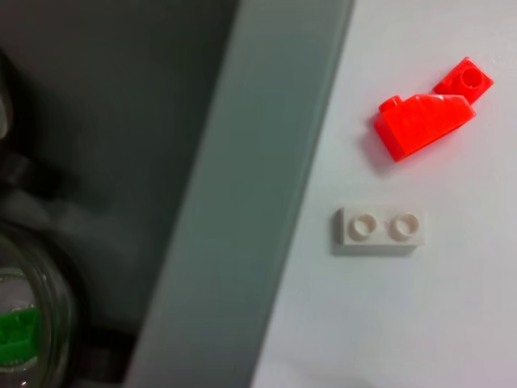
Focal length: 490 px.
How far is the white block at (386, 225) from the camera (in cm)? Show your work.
Physical size ~ 3.2 cm
Edges: (340, 225), (424, 225)
Size in pixels = 424 - 340 = 84 px
Distance = focal length * physical size / size in pixels = 490 * 3.2 / 84 = 18.7 cm
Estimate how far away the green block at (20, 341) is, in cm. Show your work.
Physical size ~ 1.8 cm
Edges: (20, 310), (20, 360)
Size in pixels = 360 - 310 = 50 px
Distance = focal length * physical size / size in pixels = 490 * 1.8 / 50 = 17.6 cm
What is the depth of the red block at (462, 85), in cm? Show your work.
Physical size ~ 1.5 cm
Edges: (450, 72), (476, 99)
Size in pixels = sqrt((476 - 450)**2 + (99 - 72)**2) = 37 px
Distance = focal length * physical size / size in pixels = 490 * 1.5 / 37 = 19.9 cm
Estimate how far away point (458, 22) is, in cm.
21.3
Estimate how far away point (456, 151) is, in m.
0.206
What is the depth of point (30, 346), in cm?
17.2
